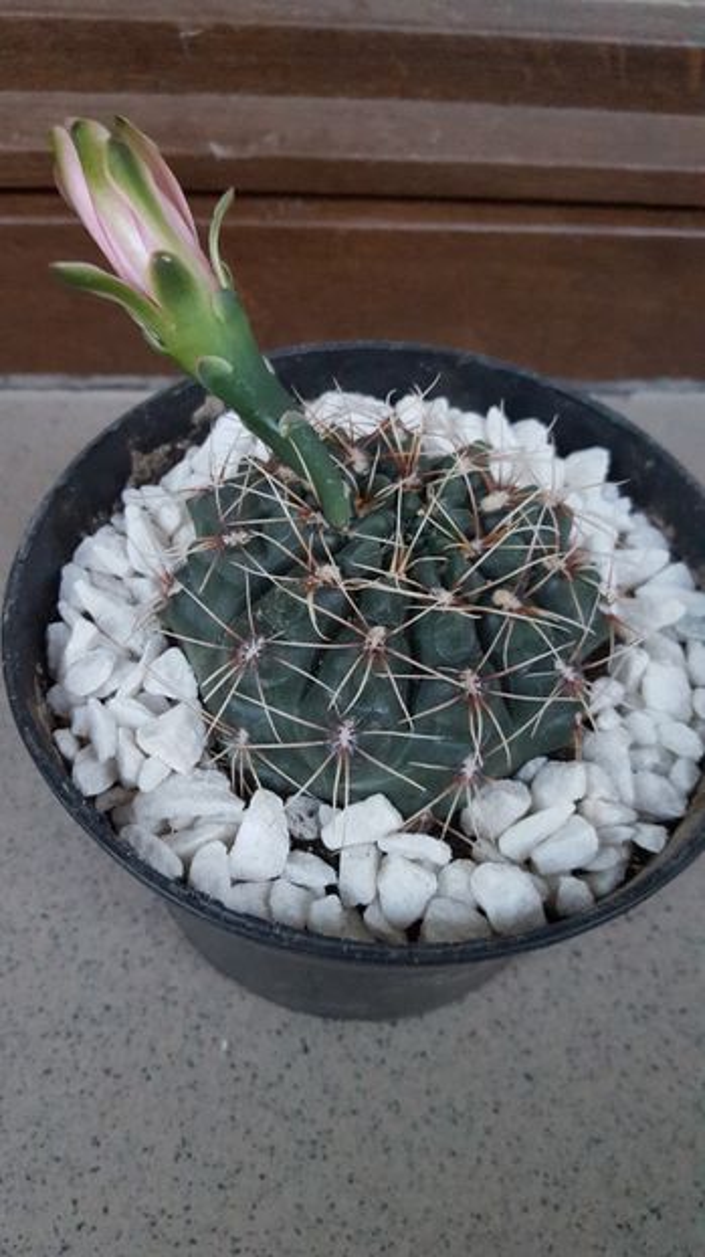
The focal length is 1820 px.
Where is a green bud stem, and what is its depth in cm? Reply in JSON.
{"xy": [271, 411], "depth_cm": 24.2}
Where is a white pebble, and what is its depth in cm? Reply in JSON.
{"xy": [190, 799], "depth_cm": 28.2}
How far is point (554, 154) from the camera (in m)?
0.37
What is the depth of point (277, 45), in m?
0.36
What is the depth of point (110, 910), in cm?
34.3
